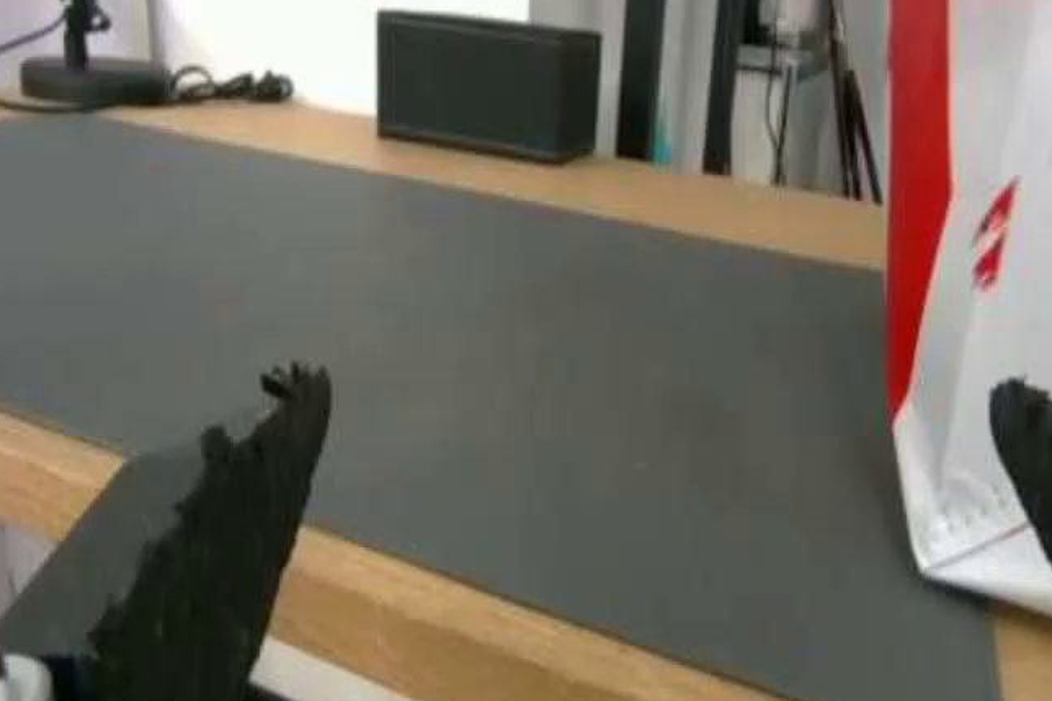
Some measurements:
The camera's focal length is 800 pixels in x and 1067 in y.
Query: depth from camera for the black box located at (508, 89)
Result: Around 30.4 inches.
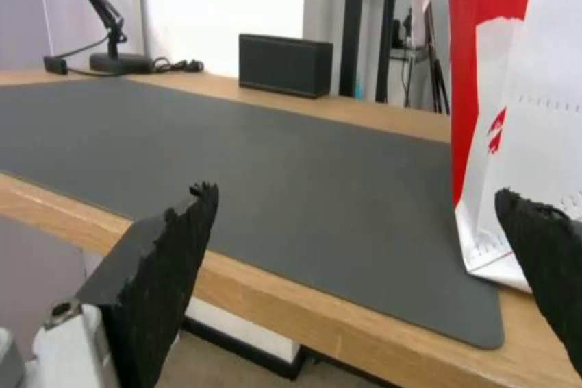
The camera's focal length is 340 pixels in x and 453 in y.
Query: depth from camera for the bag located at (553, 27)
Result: Around 7.9 inches.
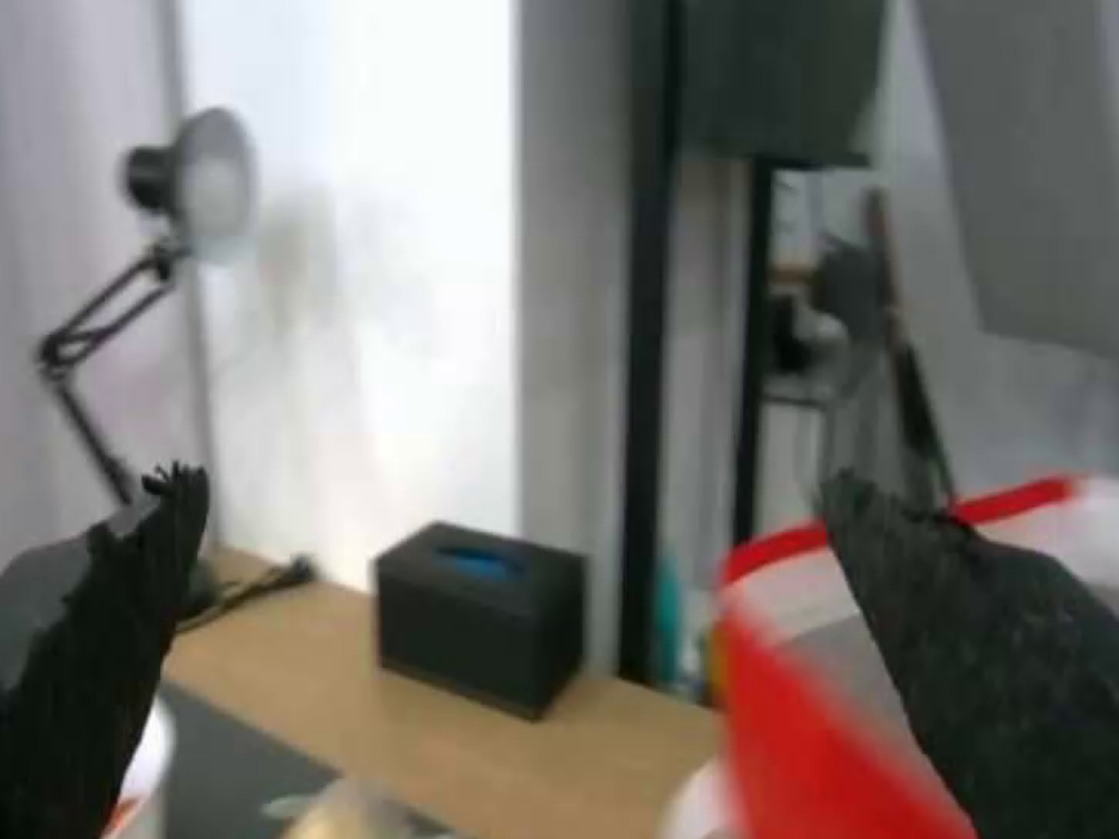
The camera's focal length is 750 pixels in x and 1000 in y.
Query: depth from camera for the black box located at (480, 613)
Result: Around 29.2 inches.
